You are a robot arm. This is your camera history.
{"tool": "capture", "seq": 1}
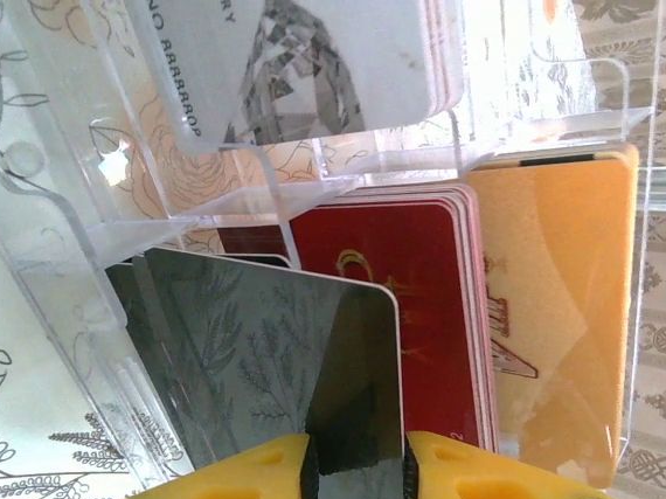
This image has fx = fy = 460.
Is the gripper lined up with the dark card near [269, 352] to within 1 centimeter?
No.
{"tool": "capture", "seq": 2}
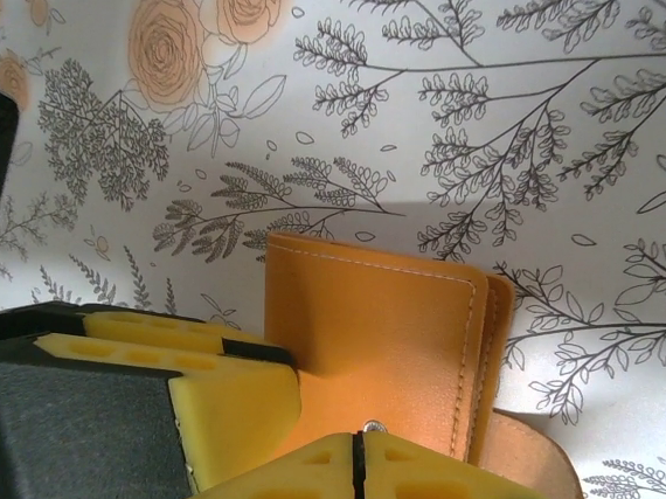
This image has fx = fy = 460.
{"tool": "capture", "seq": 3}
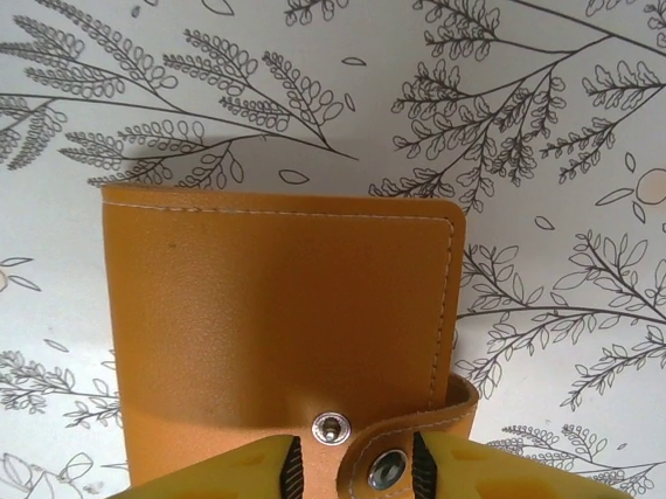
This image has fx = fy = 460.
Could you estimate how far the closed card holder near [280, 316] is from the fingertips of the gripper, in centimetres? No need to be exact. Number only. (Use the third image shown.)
3
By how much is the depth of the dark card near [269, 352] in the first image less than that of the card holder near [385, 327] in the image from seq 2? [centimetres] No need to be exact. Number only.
3
